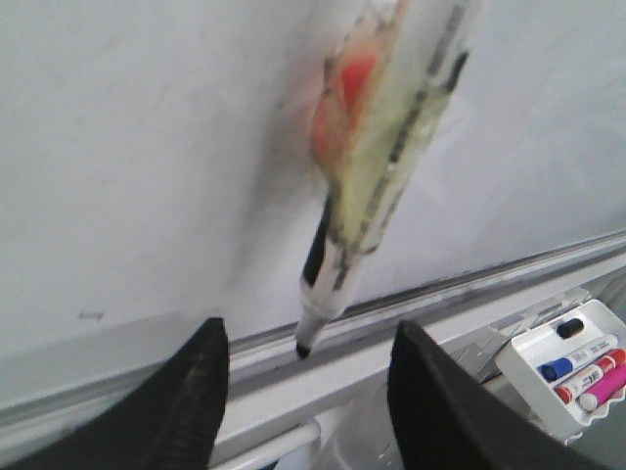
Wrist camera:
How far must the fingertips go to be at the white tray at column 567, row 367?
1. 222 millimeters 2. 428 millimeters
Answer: 2.
